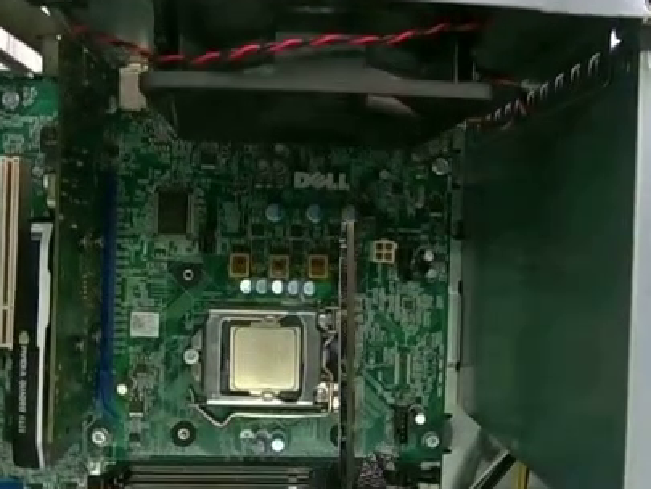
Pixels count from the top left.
In this picture, how far from the camera is the point at (343,232)? A rough figure will do. Answer: roughly 30 centimetres
Report the depth value at the point at (312,353). A rough figure will do. Answer: roughly 30 centimetres
Is the point at (7,4) located more distant from the camera compared to the point at (436,205)? Answer: no
Which lies at the greater depth: the point at (97,29) or the point at (241,309)? Answer: the point at (241,309)
In the actual world, the point at (7,4) is how far from the point at (241,309)? A rough figure will do. Answer: roughly 16 centimetres
